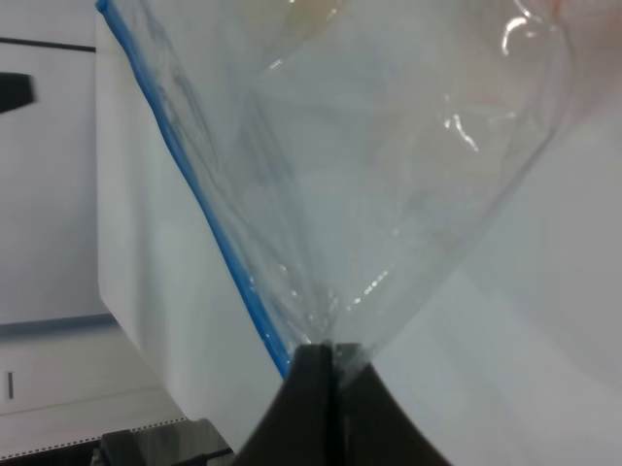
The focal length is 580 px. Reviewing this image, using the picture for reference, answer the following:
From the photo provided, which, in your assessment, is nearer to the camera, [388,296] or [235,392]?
[388,296]

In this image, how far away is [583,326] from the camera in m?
0.19

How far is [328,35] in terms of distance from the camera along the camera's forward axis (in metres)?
0.31

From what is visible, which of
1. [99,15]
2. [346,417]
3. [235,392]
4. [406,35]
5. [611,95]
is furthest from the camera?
[99,15]

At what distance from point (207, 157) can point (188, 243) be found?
8.7cm

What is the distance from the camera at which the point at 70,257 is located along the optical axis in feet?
2.51

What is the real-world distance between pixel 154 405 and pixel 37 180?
19.52 inches

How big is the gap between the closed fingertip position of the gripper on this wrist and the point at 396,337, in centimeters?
15.8

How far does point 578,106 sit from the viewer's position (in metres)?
0.19

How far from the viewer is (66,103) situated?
722 mm

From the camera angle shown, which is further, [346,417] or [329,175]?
[329,175]

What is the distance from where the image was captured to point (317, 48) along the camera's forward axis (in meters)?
0.32

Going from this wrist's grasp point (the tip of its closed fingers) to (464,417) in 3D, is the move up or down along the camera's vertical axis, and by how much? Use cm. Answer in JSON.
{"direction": "down", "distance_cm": 4.3}

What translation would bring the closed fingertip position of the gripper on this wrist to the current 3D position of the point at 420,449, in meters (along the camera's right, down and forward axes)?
(0.010, -0.002, -0.040)

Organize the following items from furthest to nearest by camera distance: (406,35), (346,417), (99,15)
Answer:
1. (99,15)
2. (406,35)
3. (346,417)

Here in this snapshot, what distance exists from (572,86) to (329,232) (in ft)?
0.50

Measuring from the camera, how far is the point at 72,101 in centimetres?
72.4

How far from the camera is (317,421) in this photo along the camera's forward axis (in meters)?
0.09

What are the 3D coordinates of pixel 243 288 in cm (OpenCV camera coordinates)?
(-4.5, 3.6, 40.1)

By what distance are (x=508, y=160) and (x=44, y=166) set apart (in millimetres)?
646

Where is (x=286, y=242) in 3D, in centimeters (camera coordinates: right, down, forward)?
(-1.4, 0.3, 35.2)

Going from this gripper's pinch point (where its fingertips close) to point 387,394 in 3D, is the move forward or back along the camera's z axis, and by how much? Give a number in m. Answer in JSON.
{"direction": "back", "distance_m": 0.025}

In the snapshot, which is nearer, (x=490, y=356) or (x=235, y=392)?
(x=490, y=356)

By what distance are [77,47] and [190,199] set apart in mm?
352

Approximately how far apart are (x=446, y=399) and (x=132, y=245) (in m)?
0.46

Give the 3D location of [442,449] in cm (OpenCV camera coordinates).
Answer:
(5.7, 9.0, 25.1)

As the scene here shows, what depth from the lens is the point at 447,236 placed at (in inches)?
9.78
